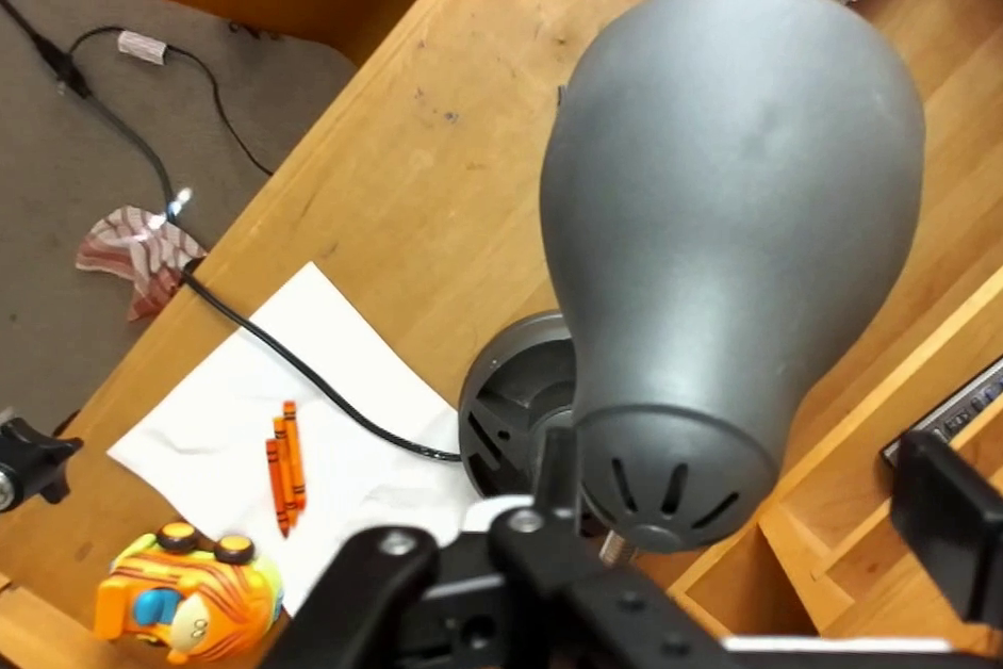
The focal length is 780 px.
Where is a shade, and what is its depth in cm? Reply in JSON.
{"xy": [734, 192], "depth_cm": 19.7}
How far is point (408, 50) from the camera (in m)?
0.530
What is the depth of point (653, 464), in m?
0.183
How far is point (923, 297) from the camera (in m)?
0.599
